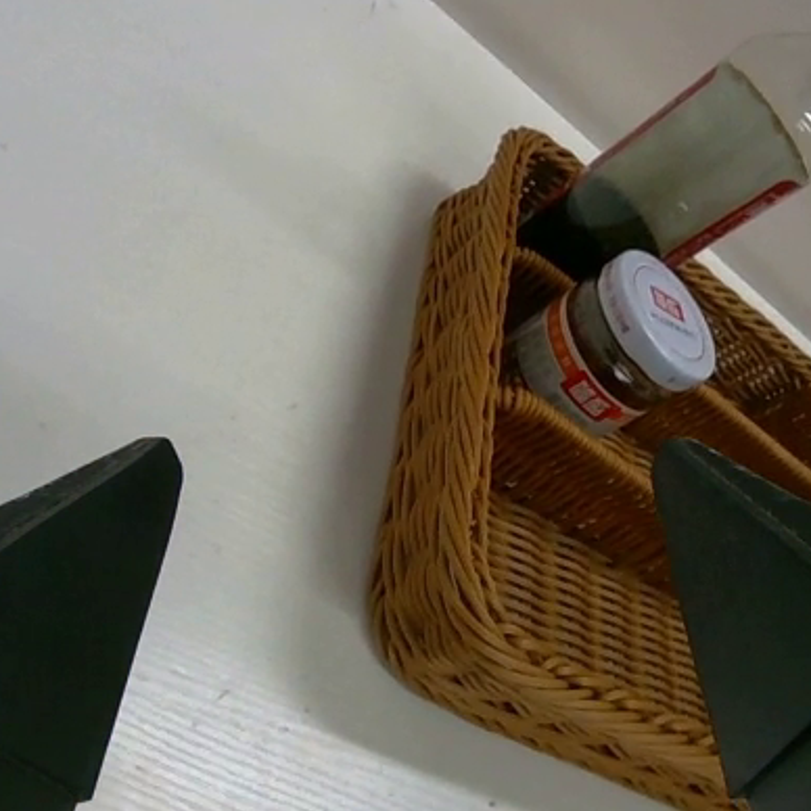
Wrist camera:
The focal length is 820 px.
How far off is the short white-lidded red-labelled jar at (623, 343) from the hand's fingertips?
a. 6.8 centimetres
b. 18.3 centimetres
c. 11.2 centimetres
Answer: b
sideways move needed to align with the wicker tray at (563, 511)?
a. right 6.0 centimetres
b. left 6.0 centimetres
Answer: a
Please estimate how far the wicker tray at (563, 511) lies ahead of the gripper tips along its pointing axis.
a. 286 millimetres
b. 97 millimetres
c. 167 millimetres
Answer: b
